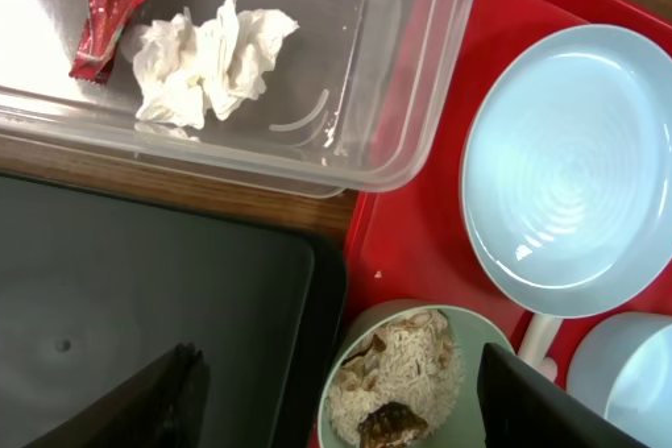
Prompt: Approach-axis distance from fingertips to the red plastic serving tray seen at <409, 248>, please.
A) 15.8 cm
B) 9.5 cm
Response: A

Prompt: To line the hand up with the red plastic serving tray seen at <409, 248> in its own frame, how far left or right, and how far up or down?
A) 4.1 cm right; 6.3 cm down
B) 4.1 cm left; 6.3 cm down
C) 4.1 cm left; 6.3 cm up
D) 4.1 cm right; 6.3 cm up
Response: A

